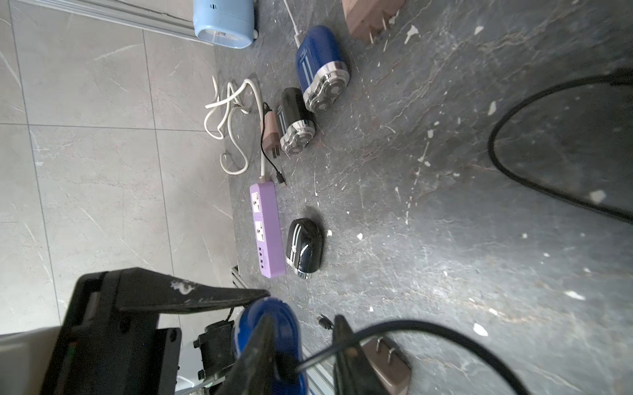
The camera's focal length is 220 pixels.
Distance of the black shaver at [305, 248] relative to the purple power strip at [267, 228] in inches? Format: JSON
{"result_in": 5.0}
How far does the black shaver at [305, 248] extend at its longest in inches? Format: JSON
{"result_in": 2.9}
Does the width of the black shaver at [305, 248] exceed 1.3in? Format: JSON
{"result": true}
